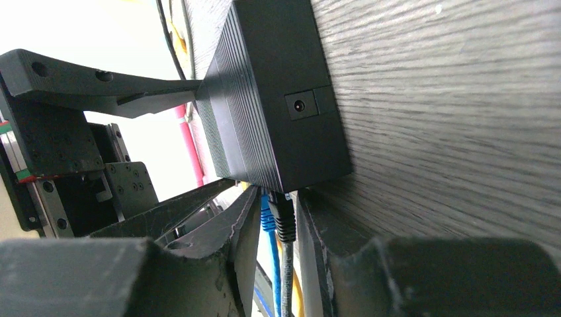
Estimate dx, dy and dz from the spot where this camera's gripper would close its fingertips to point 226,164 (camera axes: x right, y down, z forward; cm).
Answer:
(-3.2, -1.4, 3.0)

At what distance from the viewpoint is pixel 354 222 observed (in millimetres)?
115

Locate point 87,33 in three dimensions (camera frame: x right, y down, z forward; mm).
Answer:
(-448, -291, 651)

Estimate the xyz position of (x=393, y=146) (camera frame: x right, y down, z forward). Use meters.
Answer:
(0.032, -0.004, 0.083)

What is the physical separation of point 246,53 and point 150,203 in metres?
0.165

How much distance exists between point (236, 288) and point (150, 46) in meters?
0.762

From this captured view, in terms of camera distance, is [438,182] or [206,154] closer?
[438,182]

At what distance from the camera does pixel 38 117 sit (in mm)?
145

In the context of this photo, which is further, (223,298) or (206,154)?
(206,154)

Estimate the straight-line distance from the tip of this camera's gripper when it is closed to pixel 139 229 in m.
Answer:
0.081

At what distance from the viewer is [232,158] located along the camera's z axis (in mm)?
158

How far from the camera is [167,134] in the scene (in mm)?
738

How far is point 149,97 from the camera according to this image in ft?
0.616

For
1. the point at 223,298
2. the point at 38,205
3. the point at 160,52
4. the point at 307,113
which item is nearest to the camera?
the point at 223,298

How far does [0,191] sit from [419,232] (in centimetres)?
18.0

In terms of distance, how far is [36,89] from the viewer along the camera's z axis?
136mm

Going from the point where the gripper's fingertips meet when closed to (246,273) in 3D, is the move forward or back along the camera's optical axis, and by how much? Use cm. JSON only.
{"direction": "back", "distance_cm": 5.3}

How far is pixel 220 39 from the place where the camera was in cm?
11.6

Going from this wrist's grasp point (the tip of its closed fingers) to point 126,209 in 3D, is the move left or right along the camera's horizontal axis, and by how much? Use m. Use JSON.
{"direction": "left", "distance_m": 0.100}

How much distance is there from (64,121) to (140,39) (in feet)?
2.072

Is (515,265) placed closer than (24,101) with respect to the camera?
Yes

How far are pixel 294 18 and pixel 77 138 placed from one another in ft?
0.484

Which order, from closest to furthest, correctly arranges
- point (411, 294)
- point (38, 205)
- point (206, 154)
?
1. point (411, 294)
2. point (38, 205)
3. point (206, 154)

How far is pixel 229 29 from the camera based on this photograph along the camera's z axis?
0.101 m

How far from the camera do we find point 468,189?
6.5 centimetres

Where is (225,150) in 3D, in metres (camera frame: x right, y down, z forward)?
(-0.034, -0.006, 0.171)

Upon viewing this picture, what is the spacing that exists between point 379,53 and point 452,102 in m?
0.025
